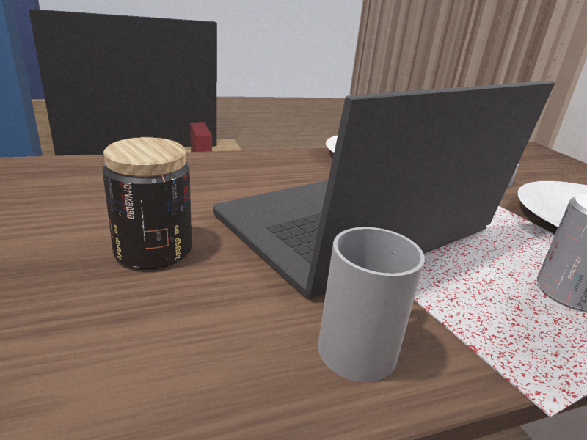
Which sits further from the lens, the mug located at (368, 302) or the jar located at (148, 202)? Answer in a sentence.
As for the jar located at (148, 202) and the mug located at (368, 302), the farther away is the jar.
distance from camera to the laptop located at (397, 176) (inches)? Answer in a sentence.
Seen from the camera, the laptop located at (397, 176) lies at a depth of 16.5 inches.
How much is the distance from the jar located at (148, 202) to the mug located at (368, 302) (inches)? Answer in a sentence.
The segment joining the jar located at (148, 202) and the mug located at (368, 302) has a length of 9.4 inches.
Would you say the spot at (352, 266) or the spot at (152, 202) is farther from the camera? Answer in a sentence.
Measured from the camera, the farther of the spot at (352, 266) and the spot at (152, 202) is the spot at (152, 202).
